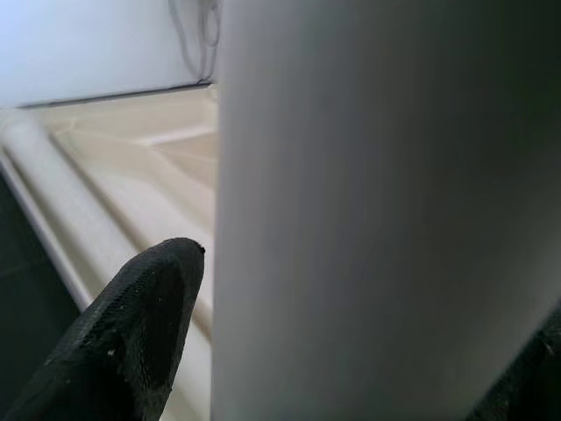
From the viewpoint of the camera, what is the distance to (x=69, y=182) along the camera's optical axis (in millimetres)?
256

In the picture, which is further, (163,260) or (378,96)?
(163,260)

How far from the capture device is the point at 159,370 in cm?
7.1

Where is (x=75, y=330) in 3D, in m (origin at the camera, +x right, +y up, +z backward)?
(-0.036, -0.022, -0.062)

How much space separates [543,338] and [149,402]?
73 millimetres

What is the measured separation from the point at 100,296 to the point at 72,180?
0.752 feet

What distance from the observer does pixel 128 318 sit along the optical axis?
2.40 inches

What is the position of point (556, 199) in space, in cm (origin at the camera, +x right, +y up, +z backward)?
(3.8, 0.1, -4.9)

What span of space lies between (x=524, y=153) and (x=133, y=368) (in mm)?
70

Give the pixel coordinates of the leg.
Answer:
(368, 219)

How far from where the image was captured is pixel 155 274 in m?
0.071

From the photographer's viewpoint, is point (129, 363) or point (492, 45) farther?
point (129, 363)

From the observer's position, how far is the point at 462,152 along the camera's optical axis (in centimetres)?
4.5

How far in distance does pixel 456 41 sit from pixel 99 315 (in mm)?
68

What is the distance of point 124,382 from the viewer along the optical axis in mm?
61

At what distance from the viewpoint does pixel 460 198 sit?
0.047 m

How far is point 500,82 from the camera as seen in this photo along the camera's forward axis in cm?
4.1

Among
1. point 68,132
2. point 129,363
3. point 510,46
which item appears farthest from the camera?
point 68,132
